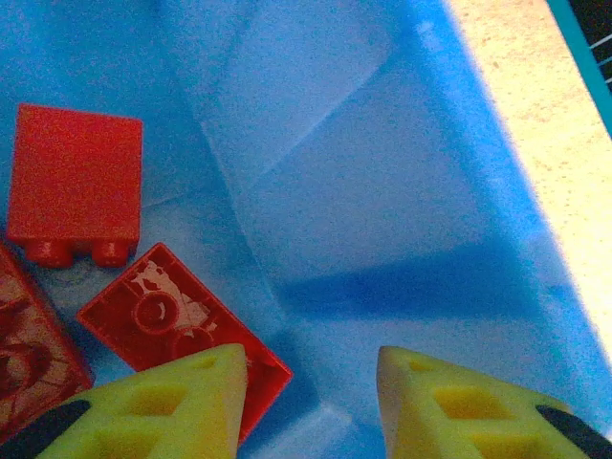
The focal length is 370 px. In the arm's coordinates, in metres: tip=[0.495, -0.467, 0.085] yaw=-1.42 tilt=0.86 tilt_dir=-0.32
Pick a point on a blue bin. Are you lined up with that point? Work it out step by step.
Blue bin: pixel (335, 181)
Spot straight below the gripper: (270, 358)
Gap right in the picture ≈ 0.001 m
Gap up in the picture ≈ 0.045 m
Picture right, in the arm's axes = (cos(yaw), sin(yaw)) = (cos(-1.42), sin(-1.42)) = (0.150, -0.989)
Picture up, in the arm's axes = (-sin(yaw), cos(yaw)) = (0.989, 0.150)
Move = gap right × picture right + gap up × picture up = 0.001 × (0.150, -0.989) + 0.045 × (0.989, 0.150) = (0.045, 0.006) m
New position = tip + move = (0.495, -0.467) + (0.045, 0.006) = (0.540, -0.461) m
Distance to move = √(0.045² + 0.006²) = 0.045 m
Lined up (within 0.02 m)? 0.045 ≥ 0.02, so no
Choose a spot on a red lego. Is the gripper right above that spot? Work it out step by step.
Red lego: pixel (75, 186)
Spot straight below the gripper: (270, 358)
Gap right in the picture ≈ -0.061 m
Gap up in the picture ≈ 0.047 m
Picture right, in the arm's axes = (cos(yaw), sin(yaw)) = (cos(-1.42), sin(-1.42)) = (0.150, -0.989)
Picture up, in the arm's axes = (-sin(yaw), cos(yaw)) = (0.989, 0.150)
Move = gap right × picture right + gap up × picture up = -0.061 × (0.150, -0.989) + 0.047 × (0.989, 0.150) = (0.037, 0.067) m
New position = tip + move = (0.495, -0.467) + (0.037, 0.067) = (0.532, -0.400) m
Distance to move = √(0.037² + 0.067²) = 0.077 m
Lined up (within 0.02 m)? 0.077 ≥ 0.02, so no
